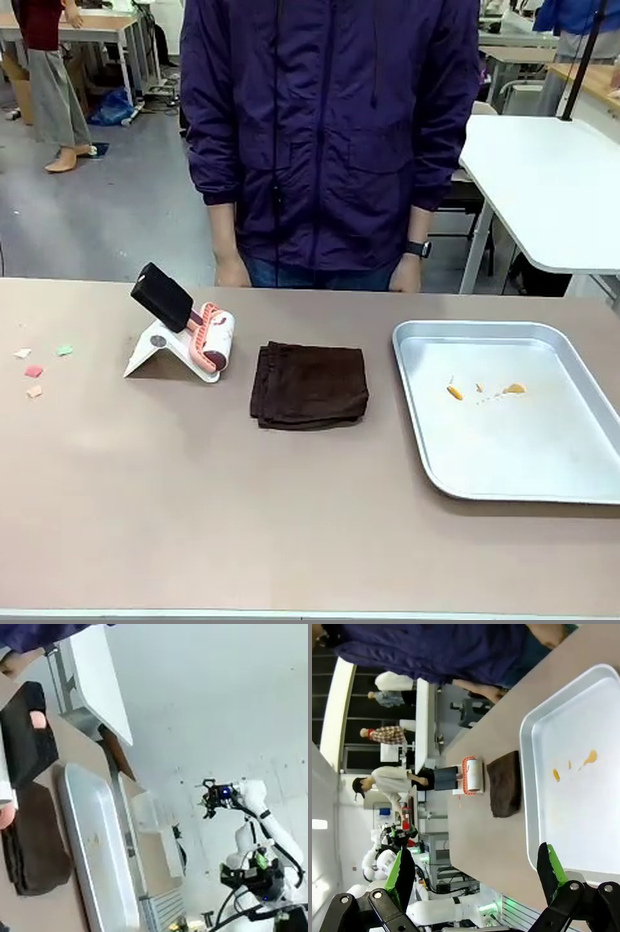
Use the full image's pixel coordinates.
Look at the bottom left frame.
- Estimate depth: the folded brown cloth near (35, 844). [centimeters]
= 66.2
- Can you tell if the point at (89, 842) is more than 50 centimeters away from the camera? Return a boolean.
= True
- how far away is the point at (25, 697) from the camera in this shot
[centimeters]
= 41.8
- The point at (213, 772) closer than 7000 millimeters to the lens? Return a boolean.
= True
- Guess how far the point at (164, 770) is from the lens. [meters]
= 4.239
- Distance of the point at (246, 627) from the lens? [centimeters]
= 314.0
